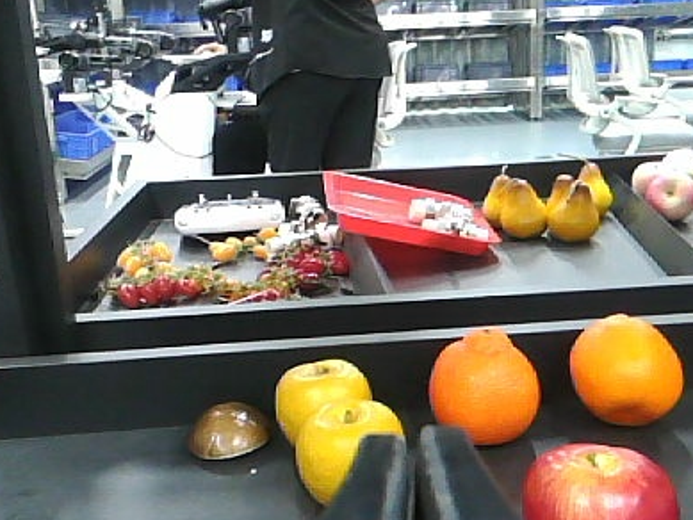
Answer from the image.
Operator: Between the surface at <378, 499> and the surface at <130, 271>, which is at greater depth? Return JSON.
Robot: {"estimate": "surface at <130, 271>"}
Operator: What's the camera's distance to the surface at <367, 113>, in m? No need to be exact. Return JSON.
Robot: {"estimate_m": 2.8}
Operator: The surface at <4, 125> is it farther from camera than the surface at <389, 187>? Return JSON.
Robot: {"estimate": false}
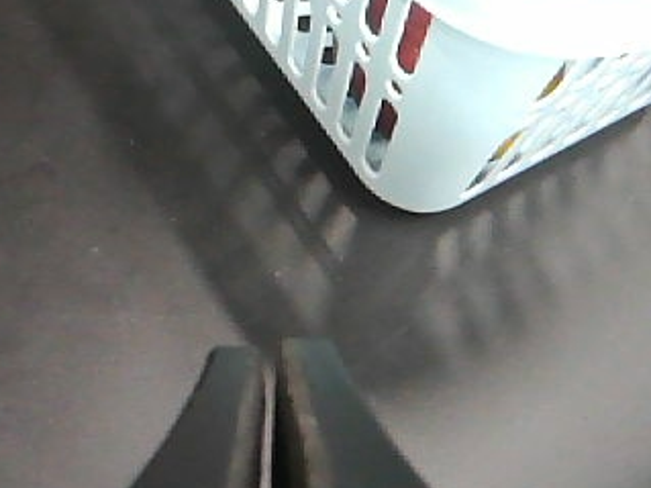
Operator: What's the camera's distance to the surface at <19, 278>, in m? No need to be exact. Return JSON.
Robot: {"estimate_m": 0.3}
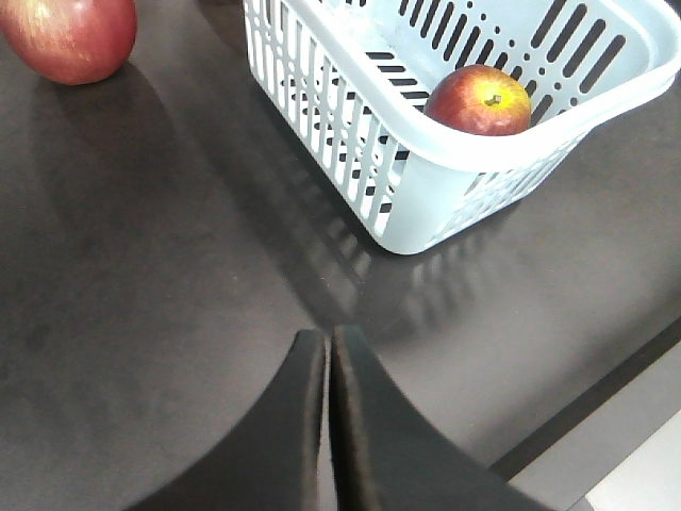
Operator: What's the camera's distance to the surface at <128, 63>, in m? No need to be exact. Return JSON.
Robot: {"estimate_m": 0.4}
